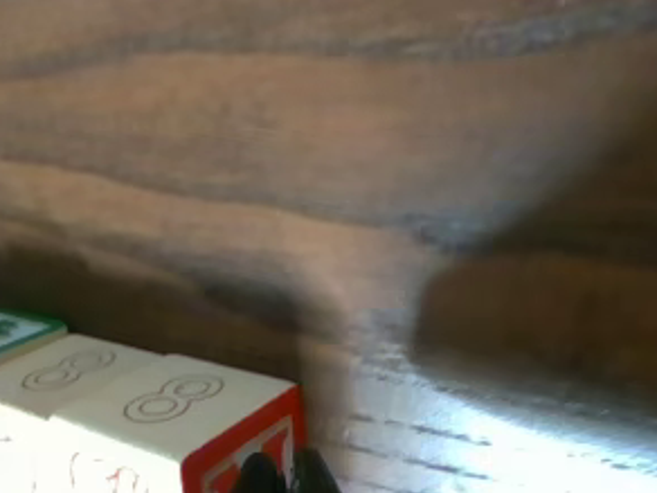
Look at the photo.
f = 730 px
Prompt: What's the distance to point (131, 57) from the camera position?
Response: about 13 cm

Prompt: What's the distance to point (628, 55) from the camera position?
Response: about 9 cm

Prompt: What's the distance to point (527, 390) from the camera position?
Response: about 10 cm

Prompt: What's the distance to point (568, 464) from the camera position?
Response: about 10 cm

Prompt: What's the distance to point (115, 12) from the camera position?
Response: about 13 cm

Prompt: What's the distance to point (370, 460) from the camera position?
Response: about 12 cm

